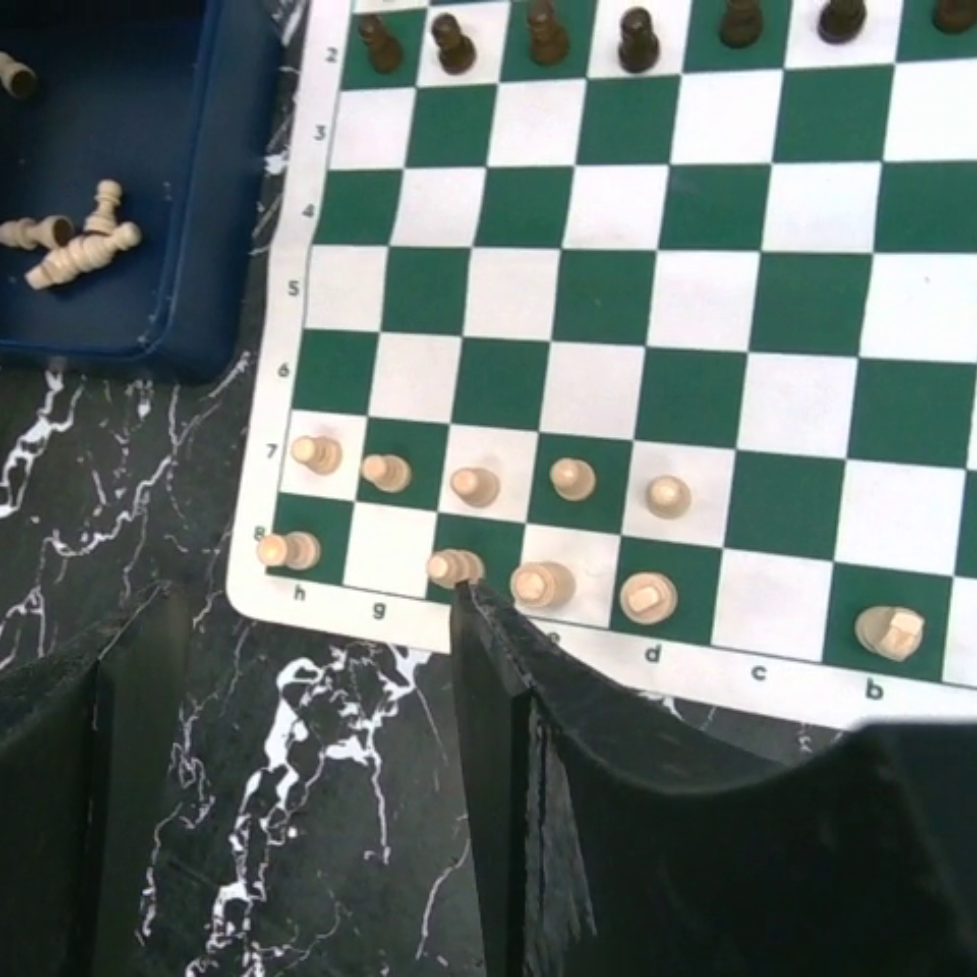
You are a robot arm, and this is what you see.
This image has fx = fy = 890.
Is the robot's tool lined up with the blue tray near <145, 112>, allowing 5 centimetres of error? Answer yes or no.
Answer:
no
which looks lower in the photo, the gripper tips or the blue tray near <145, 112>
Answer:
the gripper tips
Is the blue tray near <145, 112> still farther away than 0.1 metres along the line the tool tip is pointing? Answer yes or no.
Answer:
yes
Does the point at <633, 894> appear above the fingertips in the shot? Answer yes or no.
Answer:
no
